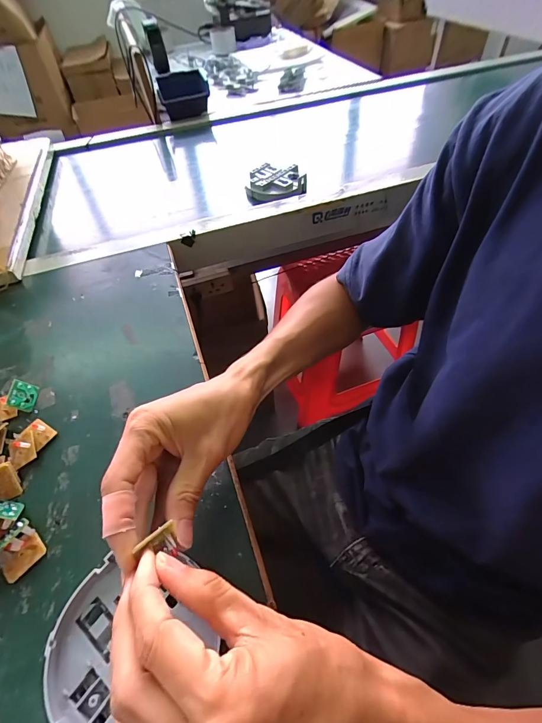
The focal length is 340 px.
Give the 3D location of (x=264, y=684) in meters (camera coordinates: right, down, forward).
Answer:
(-0.002, 0.127, 0.134)

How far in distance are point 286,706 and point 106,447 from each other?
251mm

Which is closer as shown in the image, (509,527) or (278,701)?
(278,701)

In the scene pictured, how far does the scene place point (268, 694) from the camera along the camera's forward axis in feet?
0.431

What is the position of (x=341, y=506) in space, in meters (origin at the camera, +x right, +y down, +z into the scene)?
(0.096, 0.198, 0.468)

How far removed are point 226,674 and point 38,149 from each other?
90.1 centimetres

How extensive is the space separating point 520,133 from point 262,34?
1.429 meters

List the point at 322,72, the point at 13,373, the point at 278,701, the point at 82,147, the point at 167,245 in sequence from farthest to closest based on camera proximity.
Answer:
1. the point at 322,72
2. the point at 82,147
3. the point at 167,245
4. the point at 13,373
5. the point at 278,701

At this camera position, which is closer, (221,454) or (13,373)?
(221,454)

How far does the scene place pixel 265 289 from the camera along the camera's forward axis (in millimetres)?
1509

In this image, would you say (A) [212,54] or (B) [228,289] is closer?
(B) [228,289]

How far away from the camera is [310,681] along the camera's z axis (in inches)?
5.66

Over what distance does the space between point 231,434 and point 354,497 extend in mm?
289

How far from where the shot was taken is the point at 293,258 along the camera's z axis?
86.6cm

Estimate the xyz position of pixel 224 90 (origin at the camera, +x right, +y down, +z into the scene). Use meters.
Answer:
(-0.126, -0.732, 0.922)

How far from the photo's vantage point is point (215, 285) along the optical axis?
81.2 cm

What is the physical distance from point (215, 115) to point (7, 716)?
1.026 meters

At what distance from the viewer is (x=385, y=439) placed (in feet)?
1.363

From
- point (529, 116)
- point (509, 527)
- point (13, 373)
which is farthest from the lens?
point (13, 373)

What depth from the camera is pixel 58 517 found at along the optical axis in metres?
0.285

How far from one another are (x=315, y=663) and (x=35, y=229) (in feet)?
2.225

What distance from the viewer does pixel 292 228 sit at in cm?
56.4

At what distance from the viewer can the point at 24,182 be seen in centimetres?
59.3
